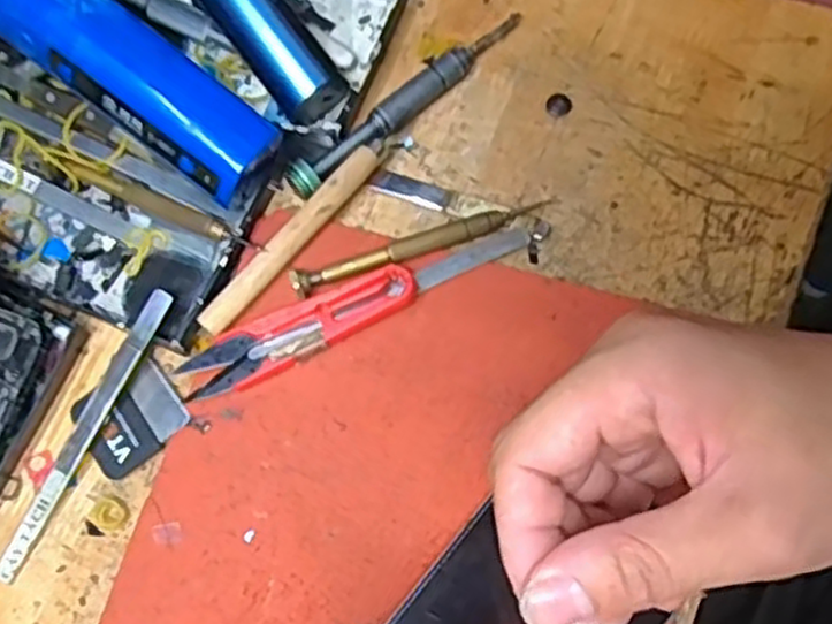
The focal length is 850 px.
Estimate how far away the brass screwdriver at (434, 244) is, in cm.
35.0
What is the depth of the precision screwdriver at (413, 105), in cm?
36.7
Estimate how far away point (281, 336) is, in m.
0.337
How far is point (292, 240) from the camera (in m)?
0.346
